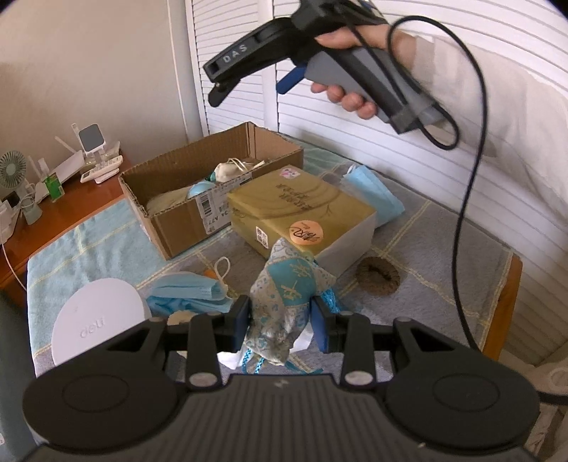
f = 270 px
Q: From where this photo was taken, how far away is pixel (205,168)?
Options: 0.40 m | 0.26 m | 0.61 m
A: 0.40 m
Q: From where this photo was taken, how far away is the yellow carton at (302,210)?
Options: 0.48 m | 0.92 m | 0.25 m | 1.78 m
A: 0.25 m
Q: From where this photo was taken, how far away is the open cardboard box at (178,220)?
Options: 0.27 m | 0.17 m
A: 0.27 m
Q: From where this photo was taken, how far away is the brown scrunchie at (378,279)?
Options: 0.09 m | 0.15 m | 0.25 m | 0.06 m
A: 0.25 m
Q: From where this photo was taken, how far away is pixel (257,139)?
Options: 0.27 m | 0.41 m
A: 0.41 m
Q: From where this photo was taken, how far away is pixel (441,415)?
Options: 0.04 m | 0.02 m
A: 0.04 m
Q: How far does the camera sit from pixel (355,309)?
Options: 0.24 m | 0.51 m
A: 0.24 m
Q: What's the straight distance from the brown scrunchie at (378,279) over to the yellow carton at (302,210)?
Options: 0.05 m | 0.10 m
A: 0.10 m
